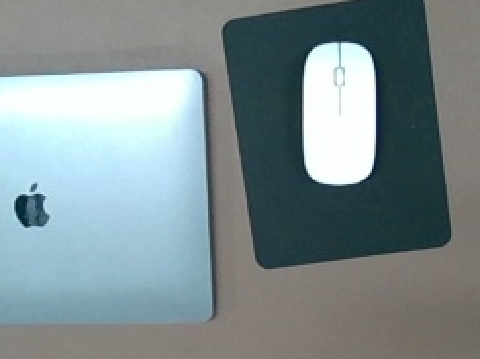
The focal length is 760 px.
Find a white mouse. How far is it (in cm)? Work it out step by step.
Position in the image: (337, 73)
Endpoints: (338, 42), (338, 185)
Size in the image = 185 - 42 = 143 px
Real size: about 11.3 cm
Depth = focal length * real size / size in the image = 760 * 11.3 / 143 = 60.1 cm
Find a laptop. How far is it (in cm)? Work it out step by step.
Position in the image: (24, 199)
Endpoints: (26, 77), (36, 322)
Size in the image = sqrt((36 - 26)^2 + (322 - 77)^2) = 245 px
Real size: about 20.9 cm
Depth = focal length * real size / size in the image = 760 * 20.9 / 245 = 64.8 cm
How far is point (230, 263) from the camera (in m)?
0.65
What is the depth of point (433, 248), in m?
0.63
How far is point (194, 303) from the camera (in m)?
0.65
